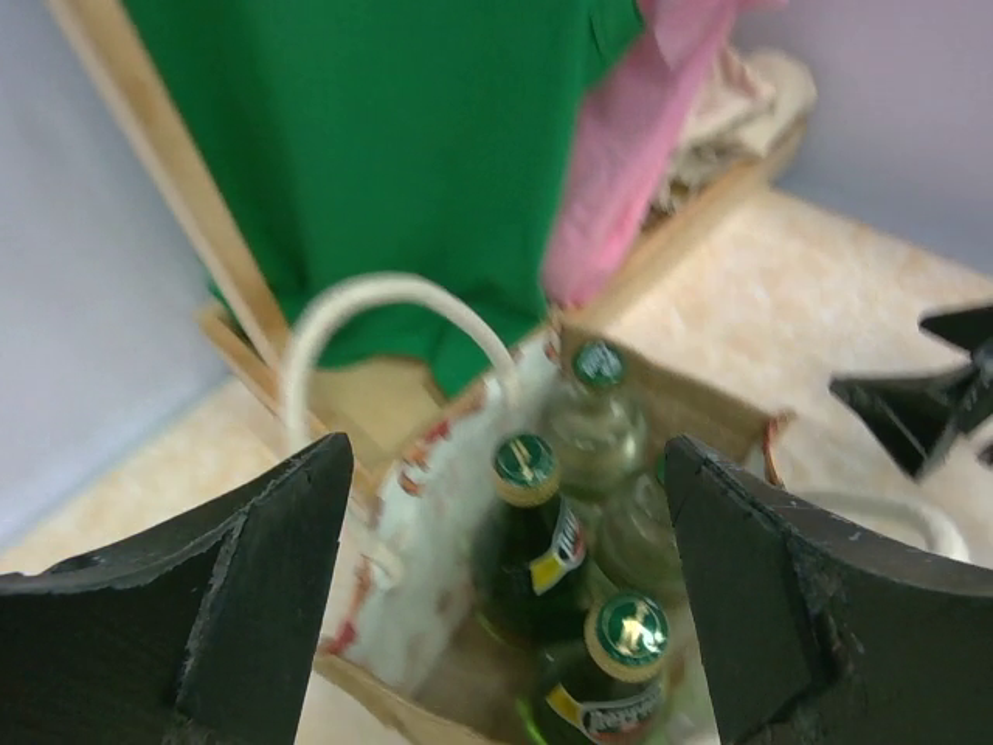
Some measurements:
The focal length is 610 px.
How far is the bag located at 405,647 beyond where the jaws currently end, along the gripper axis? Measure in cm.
1.4 cm
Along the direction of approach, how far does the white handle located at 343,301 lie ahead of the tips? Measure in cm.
8.1 cm
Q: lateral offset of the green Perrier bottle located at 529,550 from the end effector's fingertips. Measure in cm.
1.0 cm to the right
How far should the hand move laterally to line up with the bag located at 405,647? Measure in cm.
5.4 cm to the left
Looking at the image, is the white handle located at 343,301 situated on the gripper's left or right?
left
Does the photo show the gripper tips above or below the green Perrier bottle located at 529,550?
above
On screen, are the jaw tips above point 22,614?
yes
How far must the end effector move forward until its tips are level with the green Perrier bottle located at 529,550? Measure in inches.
1.4 in
